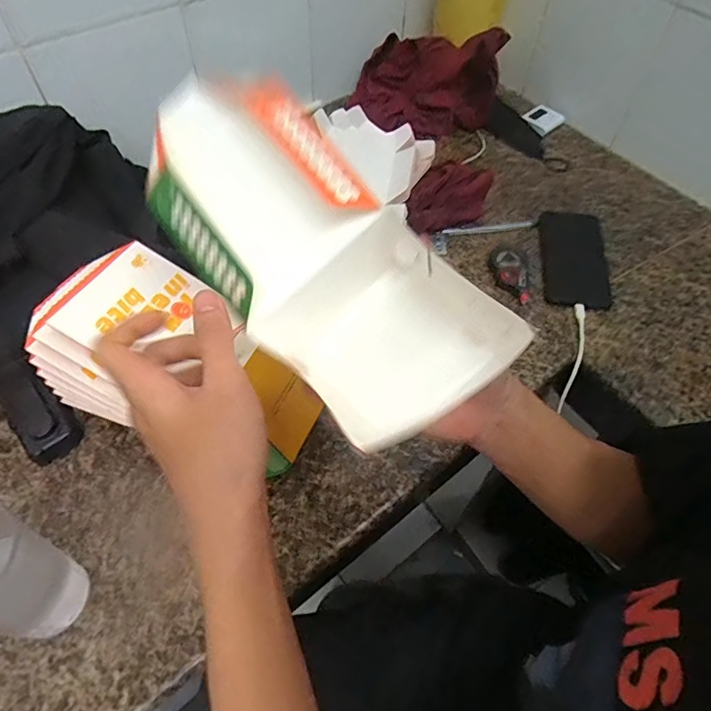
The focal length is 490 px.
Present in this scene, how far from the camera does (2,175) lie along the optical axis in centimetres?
49.6

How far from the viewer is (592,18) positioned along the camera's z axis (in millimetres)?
765

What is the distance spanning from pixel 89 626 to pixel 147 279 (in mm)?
287

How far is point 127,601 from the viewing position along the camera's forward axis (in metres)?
0.399

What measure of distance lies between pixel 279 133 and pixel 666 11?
66.7 centimetres

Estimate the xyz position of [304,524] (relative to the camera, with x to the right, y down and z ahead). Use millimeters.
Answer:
(-46, 154, 442)

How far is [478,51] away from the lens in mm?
755

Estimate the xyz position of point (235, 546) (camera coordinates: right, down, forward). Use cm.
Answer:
(-5.9, 9.3, 23.6)

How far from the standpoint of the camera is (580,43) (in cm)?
83.6

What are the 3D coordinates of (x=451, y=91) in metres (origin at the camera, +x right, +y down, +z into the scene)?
(0.159, -0.438, 0.831)

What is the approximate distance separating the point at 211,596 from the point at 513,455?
0.744 feet

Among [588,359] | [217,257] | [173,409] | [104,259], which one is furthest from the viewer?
[588,359]

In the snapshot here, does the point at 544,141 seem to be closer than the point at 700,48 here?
No

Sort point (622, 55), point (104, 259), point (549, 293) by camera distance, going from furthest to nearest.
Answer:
point (622, 55), point (549, 293), point (104, 259)

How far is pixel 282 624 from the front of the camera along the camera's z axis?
0.819ft

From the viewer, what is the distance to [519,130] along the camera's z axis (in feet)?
2.715

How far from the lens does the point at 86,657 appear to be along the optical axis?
14.78 inches

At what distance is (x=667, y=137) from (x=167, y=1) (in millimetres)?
913

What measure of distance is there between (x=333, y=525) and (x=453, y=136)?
655mm

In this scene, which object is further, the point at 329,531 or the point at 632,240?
the point at 632,240

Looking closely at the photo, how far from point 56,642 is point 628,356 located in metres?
0.614

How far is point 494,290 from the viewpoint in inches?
24.67

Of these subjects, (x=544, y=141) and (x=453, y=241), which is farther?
(x=544, y=141)
